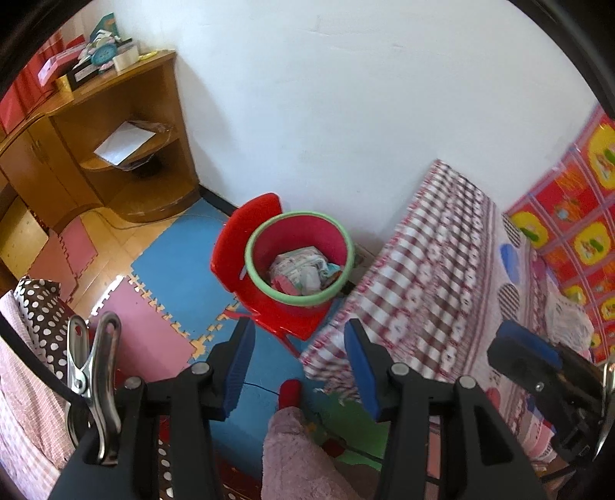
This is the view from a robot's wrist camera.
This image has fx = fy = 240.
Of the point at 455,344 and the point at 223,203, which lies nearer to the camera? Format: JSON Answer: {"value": "point at 455,344"}
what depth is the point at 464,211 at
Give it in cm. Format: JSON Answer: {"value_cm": 31.3}
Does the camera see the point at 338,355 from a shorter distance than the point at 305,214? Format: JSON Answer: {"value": true}
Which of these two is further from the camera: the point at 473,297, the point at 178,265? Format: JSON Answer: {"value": "point at 178,265"}
